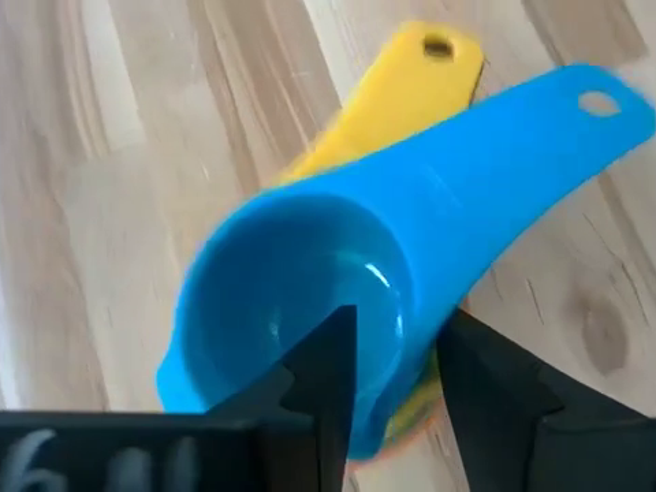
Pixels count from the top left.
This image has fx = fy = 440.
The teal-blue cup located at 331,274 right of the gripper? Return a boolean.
False

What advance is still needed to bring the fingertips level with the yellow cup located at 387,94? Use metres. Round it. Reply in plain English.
The forward distance from the fingertips along the gripper's pointing direction to the yellow cup located at 387,94 is 0.04 m.

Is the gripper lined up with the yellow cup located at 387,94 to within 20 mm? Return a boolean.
False

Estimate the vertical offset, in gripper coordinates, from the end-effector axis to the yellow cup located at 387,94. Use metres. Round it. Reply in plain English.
For the arm to point straight at the yellow cup located at 387,94, its up/down shift in the end effector's frame is 0.05 m up.

